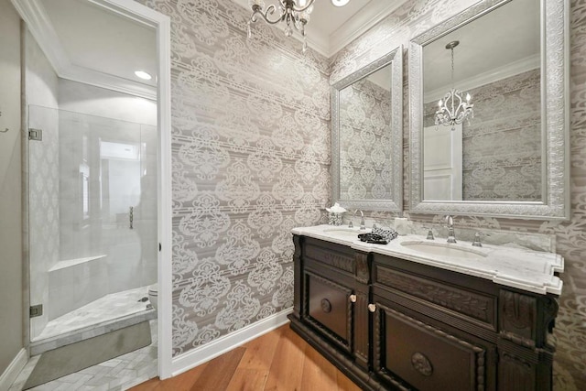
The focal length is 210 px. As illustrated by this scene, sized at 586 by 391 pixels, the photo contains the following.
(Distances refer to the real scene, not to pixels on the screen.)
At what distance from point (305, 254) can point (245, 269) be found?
509 mm

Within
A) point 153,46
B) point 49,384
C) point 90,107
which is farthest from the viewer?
point 90,107

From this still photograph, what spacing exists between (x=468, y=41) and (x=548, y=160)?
2.95ft

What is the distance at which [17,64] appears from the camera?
62.0 inches

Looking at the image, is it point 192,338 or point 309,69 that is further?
point 309,69

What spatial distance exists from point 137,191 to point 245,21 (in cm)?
231

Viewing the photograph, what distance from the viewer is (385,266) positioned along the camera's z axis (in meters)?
1.25

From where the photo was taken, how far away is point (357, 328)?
1.37 meters

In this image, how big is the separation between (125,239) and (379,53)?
3.45m

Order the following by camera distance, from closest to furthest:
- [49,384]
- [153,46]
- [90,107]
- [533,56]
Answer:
[533,56] → [49,384] → [153,46] → [90,107]

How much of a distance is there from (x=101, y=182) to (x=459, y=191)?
3.56 m

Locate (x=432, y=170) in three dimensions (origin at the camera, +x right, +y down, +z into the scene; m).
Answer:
(1.01, -0.18, 1.54)

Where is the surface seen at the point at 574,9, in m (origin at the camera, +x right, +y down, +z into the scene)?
(1.42, -0.94, 1.07)

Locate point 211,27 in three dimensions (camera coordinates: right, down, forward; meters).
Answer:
(-0.61, -1.25, 1.58)

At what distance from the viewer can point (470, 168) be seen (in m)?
1.39

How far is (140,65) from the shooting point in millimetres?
2361

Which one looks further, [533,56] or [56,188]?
[56,188]

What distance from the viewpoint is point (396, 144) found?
5.65ft

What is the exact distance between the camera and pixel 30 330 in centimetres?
163

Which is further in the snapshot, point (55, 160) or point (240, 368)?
point (55, 160)

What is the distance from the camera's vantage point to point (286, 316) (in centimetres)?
199

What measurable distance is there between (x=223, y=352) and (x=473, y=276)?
1713 mm

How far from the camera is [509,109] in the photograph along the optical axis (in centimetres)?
124
